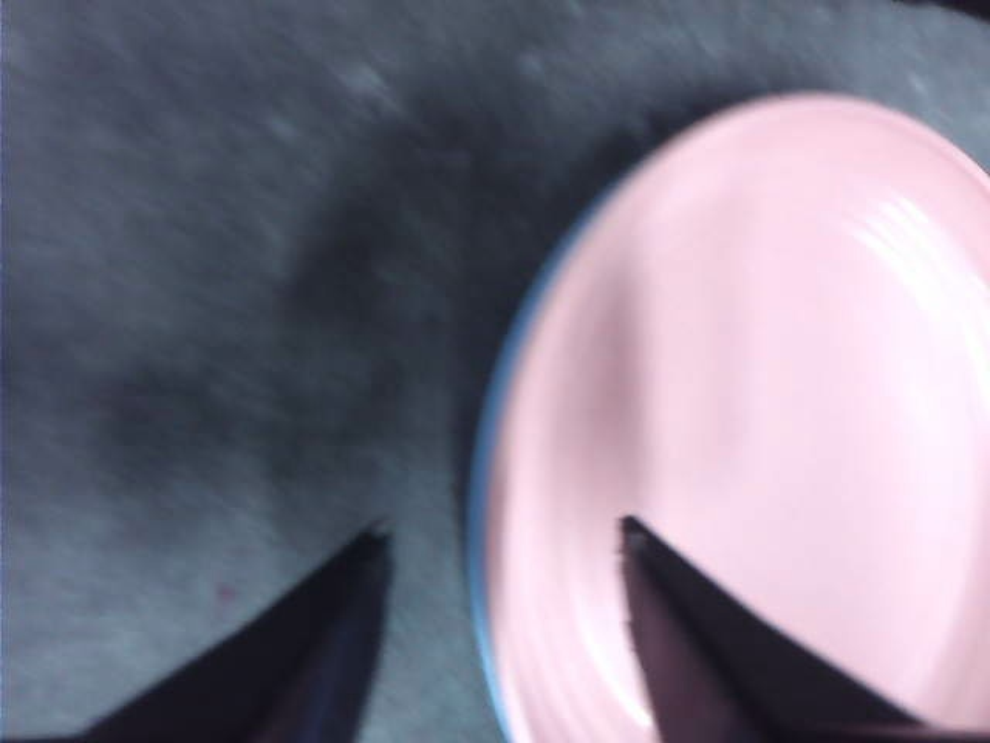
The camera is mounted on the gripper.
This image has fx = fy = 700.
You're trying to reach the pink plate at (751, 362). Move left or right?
right
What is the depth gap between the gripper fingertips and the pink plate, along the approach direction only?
3.2 inches
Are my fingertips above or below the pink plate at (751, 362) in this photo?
below
